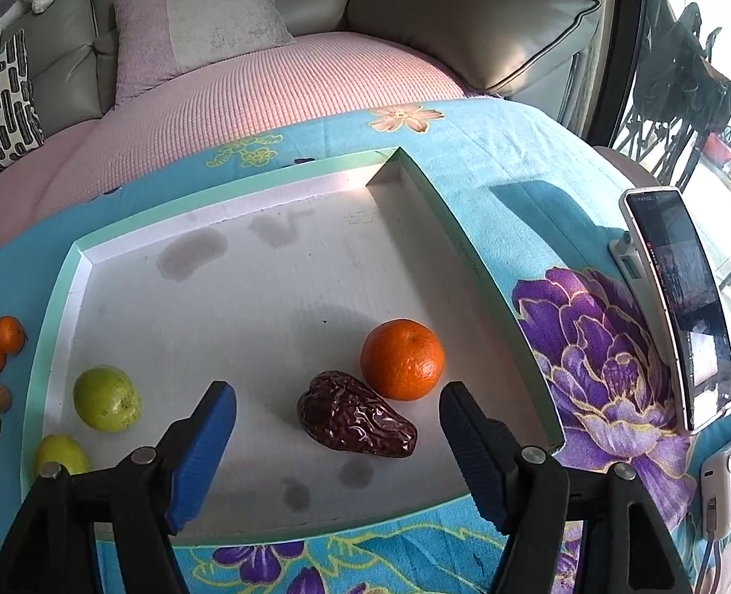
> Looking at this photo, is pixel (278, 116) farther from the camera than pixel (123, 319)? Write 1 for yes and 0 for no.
1
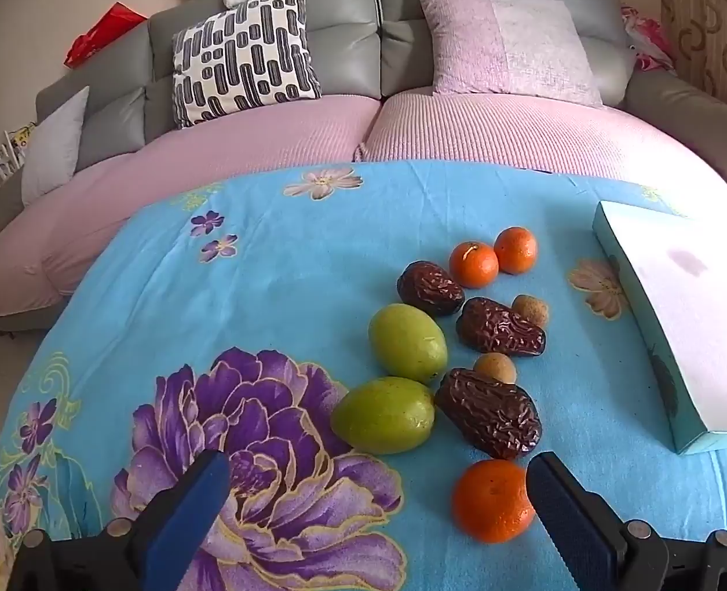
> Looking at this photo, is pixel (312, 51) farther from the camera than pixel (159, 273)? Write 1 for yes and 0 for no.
1
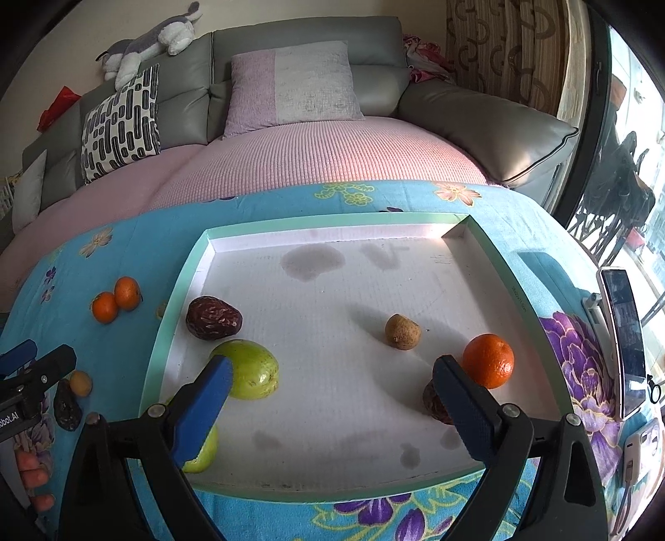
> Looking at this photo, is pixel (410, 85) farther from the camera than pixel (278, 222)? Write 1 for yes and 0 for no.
1
